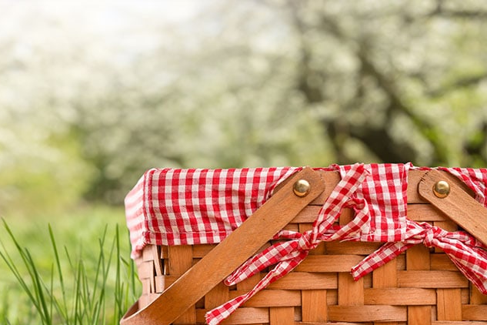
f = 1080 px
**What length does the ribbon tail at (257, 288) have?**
8.9 centimetres

